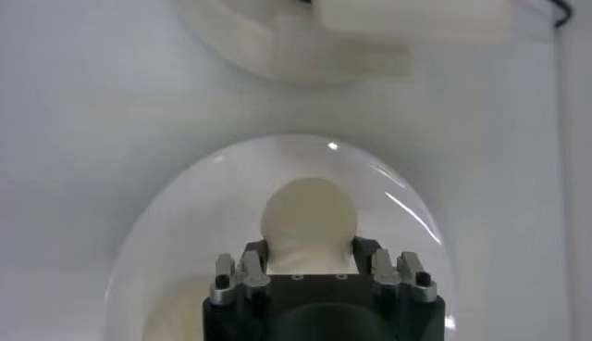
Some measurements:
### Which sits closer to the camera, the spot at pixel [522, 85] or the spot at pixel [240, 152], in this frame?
The spot at pixel [240, 152].

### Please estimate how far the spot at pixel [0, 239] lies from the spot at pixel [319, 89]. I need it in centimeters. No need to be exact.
Around 30cm.

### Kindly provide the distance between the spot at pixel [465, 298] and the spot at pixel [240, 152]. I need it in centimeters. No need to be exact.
Around 28cm.

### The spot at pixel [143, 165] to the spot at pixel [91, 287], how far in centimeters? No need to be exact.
Around 11cm.

